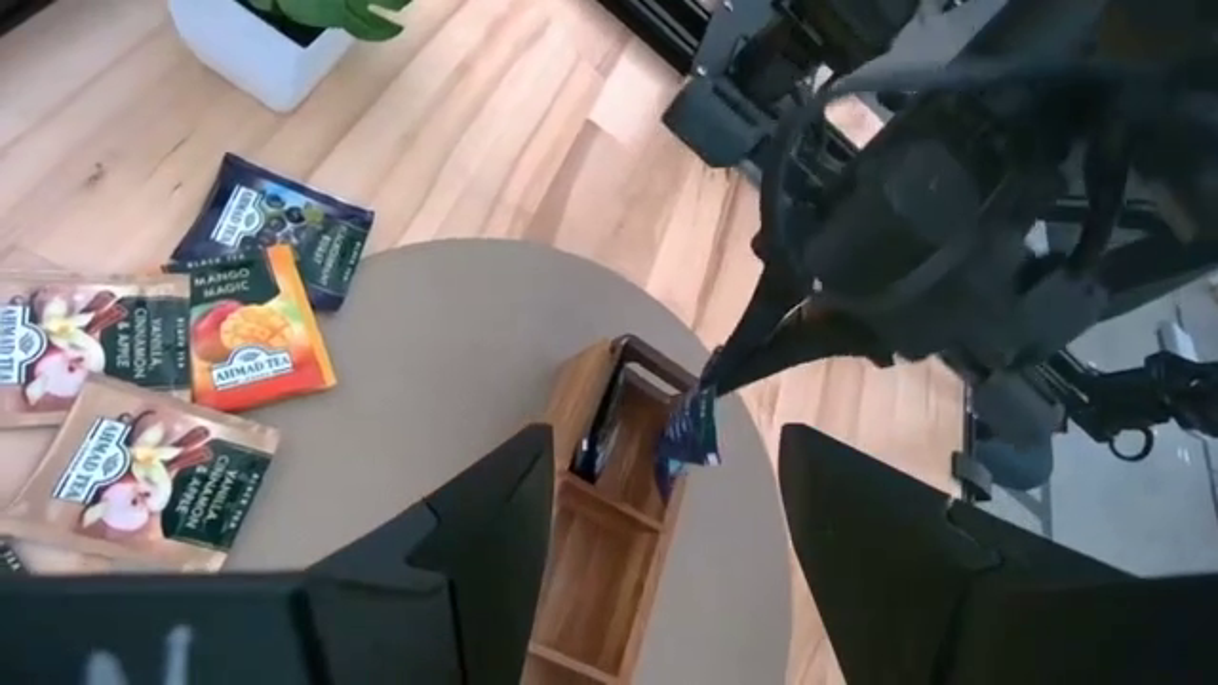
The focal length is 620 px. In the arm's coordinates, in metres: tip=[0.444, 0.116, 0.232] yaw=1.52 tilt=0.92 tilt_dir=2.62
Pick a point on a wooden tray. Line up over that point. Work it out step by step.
Wooden tray: at (615, 520)
Going straight down, the gripper lands at: (383, 570)
Gap right in the image ~ 0.116 m
Gap up in the image ~ 0.031 m
Image right, in the arm's axes = (cos(yaw), sin(yaw)) = (cos(1.52), sin(1.52)) = (0.051, 0.999)
Image up, in the arm's axes = (-sin(yaw), cos(yaw)) = (-0.999, 0.051)
Move = gap right * image right + gap up * image up = 0.116 * (0.051, 0.999) + 0.031 * (-0.999, 0.051) = (-0.025, 0.117) m
Goal = tip + move = (0.444, 0.116) + (-0.025, 0.117) = (0.419, 0.233) m
Length of the move = sqrt((-0.025)**2 + 0.117**2) = 0.120 m
Lined up to begin with (within 0.02 m)? 0.120 >= 0.02, so no
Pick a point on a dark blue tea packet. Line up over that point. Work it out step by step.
Dark blue tea packet: at (263, 210)
Going straight down, the gripper lands at: (383, 570)
Gap right in the image ~ -0.090 m
Gap up in the image ~ 0.166 m
Image right, in the arm's axes = (cos(yaw), sin(yaw)) = (cos(1.52), sin(1.52)) = (0.051, 0.999)
Image up, in the arm's axes = (-sin(yaw), cos(yaw)) = (-0.999, 0.051)
Move = gap right * image right + gap up * image up = -0.090 * (0.051, 0.999) + 0.166 * (-0.999, 0.051) = (-0.170, -0.081) m
Goal = tip + move = (0.444, 0.116) + (-0.170, -0.081) = (0.274, 0.035) m
Length of the move = sqrt((-0.170)**2 + (-0.081)**2) = 0.188 m
Lined up to begin with (within 0.02 m)? 0.188 >= 0.02, so no
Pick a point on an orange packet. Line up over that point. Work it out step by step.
Orange packet: at (259, 358)
Going straight down, the gripper lands at: (383, 570)
Gap right in the image ~ -0.074 m
Gap up in the image ~ 0.089 m
Image right, in the arm's axes = (cos(yaw), sin(yaw)) = (cos(1.52), sin(1.52)) = (0.051, 0.999)
Image up, in the arm's axes = (-sin(yaw), cos(yaw)) = (-0.999, 0.051)
Move = gap right * image right + gap up * image up = -0.074 * (0.051, 0.999) + 0.089 * (-0.999, 0.051) = (-0.093, -0.069) m
Goal = tip + move = (0.444, 0.116) + (-0.093, -0.069) = (0.351, 0.047) m
Length of the move = sqrt((-0.093)**2 + (-0.069)**2) = 0.116 m
Lined up to begin with (within 0.02 m)? 0.116 >= 0.02, so no
